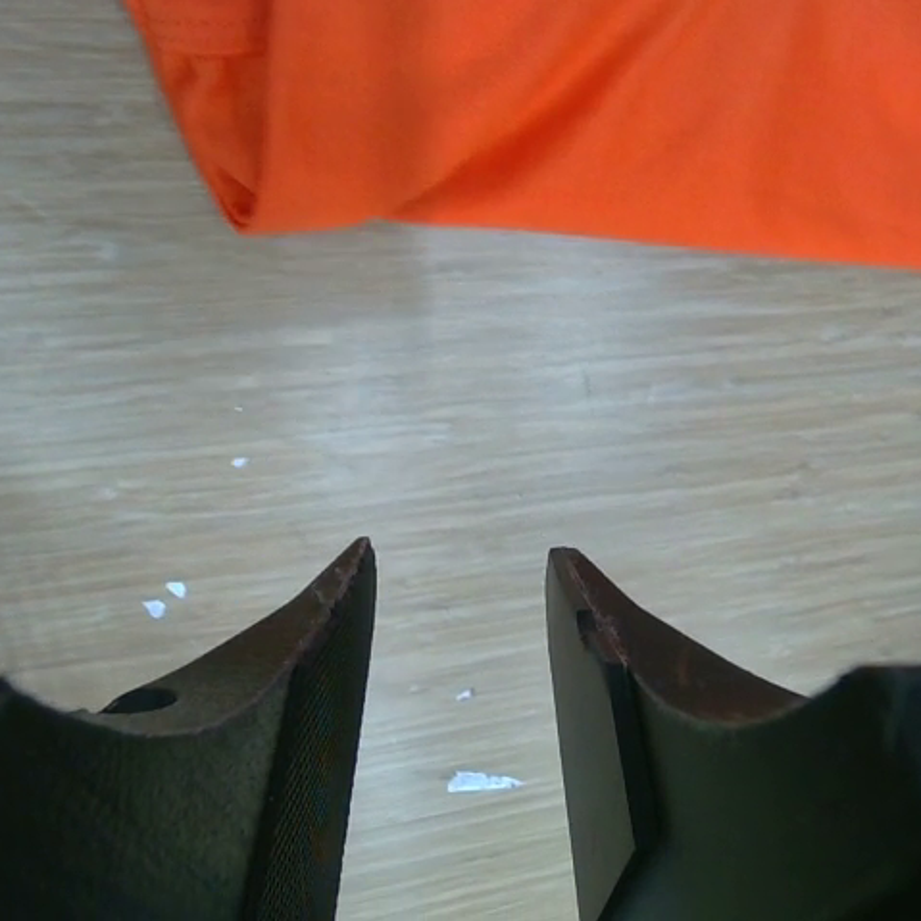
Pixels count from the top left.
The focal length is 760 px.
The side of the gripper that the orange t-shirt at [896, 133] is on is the right.
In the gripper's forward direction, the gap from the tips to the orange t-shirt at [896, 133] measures 6 inches.
